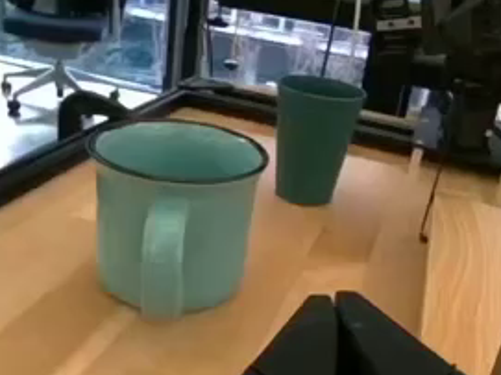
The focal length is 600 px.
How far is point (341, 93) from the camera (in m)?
0.575
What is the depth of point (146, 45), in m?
2.970
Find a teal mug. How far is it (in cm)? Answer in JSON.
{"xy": [152, 259], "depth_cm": 32.0}
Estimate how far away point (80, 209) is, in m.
0.490
